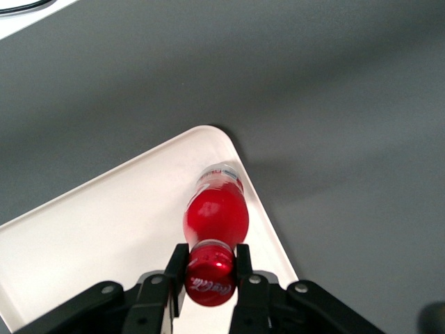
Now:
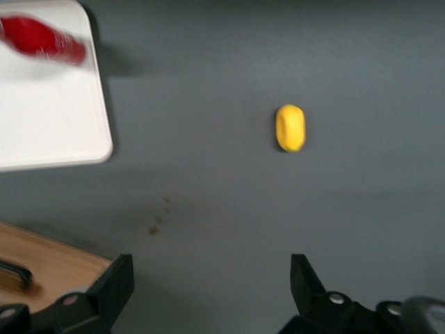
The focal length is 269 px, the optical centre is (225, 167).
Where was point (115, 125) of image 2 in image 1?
[299, 261]
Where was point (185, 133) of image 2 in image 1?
[401, 237]
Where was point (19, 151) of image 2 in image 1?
out of view
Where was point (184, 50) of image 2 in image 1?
[366, 127]
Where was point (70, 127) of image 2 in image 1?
hidden
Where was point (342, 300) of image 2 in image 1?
on the gripper
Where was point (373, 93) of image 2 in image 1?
out of view
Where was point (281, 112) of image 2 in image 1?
out of view
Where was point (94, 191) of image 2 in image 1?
out of view
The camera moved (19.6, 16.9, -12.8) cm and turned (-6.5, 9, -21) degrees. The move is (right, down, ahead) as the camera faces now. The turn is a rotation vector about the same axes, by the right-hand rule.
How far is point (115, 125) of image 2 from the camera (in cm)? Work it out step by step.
Match in image 1: (299, 261)
Lens distortion: small
With the camera's turn undone = (299, 261) rotated by (6.5, -9, 21) degrees = (223, 238)
Shift in y = 238 - 125 = 113 px
Pixels from centre = 238 - 167 = 71 px
Depth = (focal length · move down - pixels from centre · move ahead) / shift = (269 · 16.9 - 71 · (-12.8)) / 113 = (4546.1 - (-908.8)) / 113 = 5454.9 / 113 = 48.3 cm
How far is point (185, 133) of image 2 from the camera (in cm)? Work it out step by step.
Match in image 1: (401, 237)
Lens distortion: small
With the camera's turn undone = (401, 237) rotated by (6.5, -9, 21) degrees = (316, 247)
Shift in x = 316 - 185 = 131 px
Pixels from centre = 316 - 225 = 91 px
Depth = (focal length · move right - pixels from centre · move ahead) / shift = (269 · 19.6 - 91 · (-12.8)) / 131 = (5272.4 - (-1164.8)) / 131 = 6437.2 / 131 = 49.1 cm
